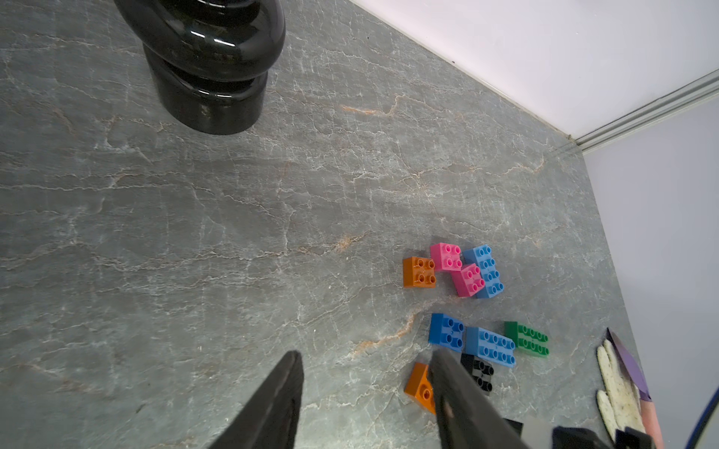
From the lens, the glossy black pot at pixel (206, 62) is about 6.7 inches away.
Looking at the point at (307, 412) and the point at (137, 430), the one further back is the point at (307, 412).
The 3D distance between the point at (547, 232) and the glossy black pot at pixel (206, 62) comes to 22.6 inches.
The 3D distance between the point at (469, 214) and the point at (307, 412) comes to 12.6 inches.
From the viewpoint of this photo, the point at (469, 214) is 15.4 inches away.
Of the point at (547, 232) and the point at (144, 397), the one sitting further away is the point at (547, 232).
